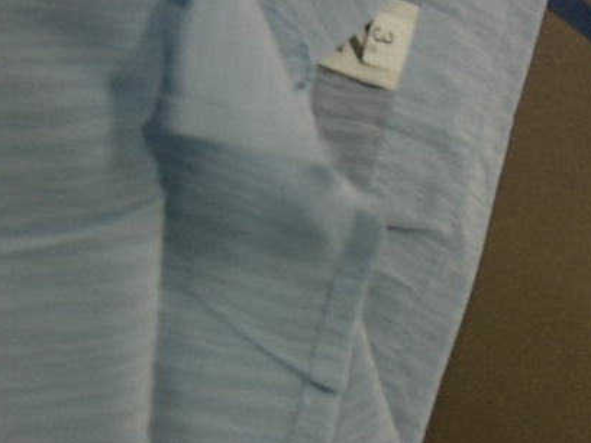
Not the pixel distance, the real one: how far is the small white label at pixel (377, 44) from point (458, 440) in millimeters? Format: JSON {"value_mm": 113}
What distance separates point (365, 394) from the camera in millimeters? Format: JSON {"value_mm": 178}
Depth to the small white label at pixel (377, 44), please. I need it in millimeters. Format: JSON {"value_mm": 175}
